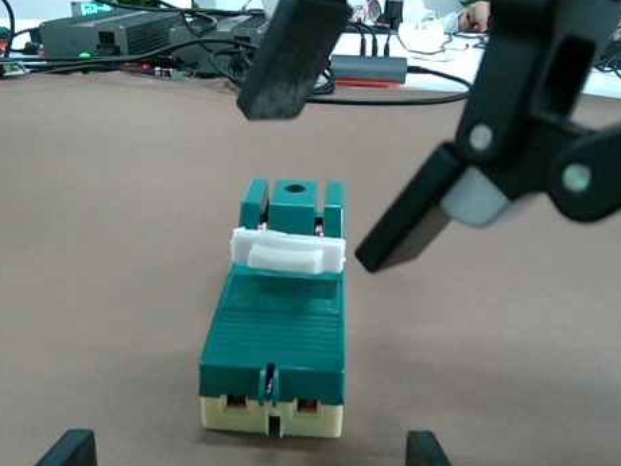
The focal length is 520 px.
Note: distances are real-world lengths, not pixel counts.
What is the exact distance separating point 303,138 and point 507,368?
29.4cm

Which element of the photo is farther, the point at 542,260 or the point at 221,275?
the point at 542,260

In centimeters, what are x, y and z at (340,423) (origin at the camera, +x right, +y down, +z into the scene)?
(0.9, 5.9, 15.7)

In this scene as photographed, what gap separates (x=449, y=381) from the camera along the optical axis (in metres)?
0.18

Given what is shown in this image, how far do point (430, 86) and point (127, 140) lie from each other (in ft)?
1.26

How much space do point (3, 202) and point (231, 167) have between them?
0.15 metres

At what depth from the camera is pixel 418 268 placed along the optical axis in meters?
0.26

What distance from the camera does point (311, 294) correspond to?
0.596ft

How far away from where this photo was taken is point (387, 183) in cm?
35.7

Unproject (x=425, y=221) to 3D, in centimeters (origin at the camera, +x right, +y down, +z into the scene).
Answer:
(3.4, -0.3, 15.9)

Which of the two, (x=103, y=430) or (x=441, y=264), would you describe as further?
(x=441, y=264)

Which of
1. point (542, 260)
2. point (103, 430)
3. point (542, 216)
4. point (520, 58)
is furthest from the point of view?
point (542, 216)

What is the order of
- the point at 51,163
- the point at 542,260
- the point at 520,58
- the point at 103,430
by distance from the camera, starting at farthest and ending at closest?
1. the point at 51,163
2. the point at 542,260
3. the point at 103,430
4. the point at 520,58

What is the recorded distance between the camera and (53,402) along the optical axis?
169 millimetres

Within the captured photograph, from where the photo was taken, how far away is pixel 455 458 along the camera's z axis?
15.4 centimetres

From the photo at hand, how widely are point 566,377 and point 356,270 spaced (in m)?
0.10

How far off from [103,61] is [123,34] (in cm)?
6.2

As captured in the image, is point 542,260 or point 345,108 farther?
point 345,108

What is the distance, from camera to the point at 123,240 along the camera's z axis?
0.27 m

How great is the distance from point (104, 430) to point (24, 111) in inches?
17.63

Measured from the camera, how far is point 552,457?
15.6cm

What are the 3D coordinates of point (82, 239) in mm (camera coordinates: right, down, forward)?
(-121, 3, 274)

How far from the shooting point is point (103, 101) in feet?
1.78
